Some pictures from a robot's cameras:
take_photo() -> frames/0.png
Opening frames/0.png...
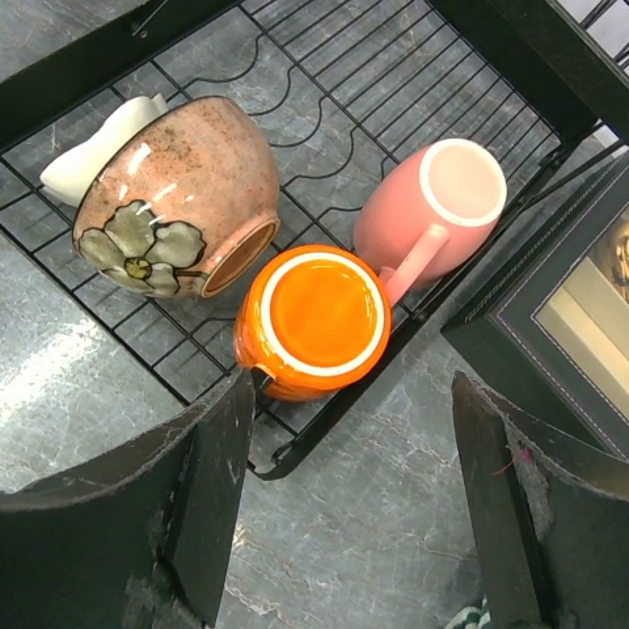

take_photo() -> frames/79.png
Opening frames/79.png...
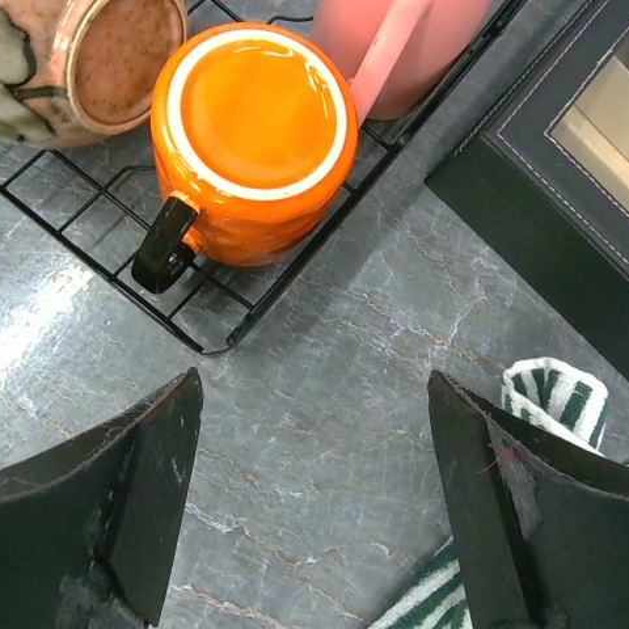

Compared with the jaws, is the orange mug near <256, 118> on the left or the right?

Left

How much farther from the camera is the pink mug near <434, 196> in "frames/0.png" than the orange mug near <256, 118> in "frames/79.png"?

9.8 centimetres

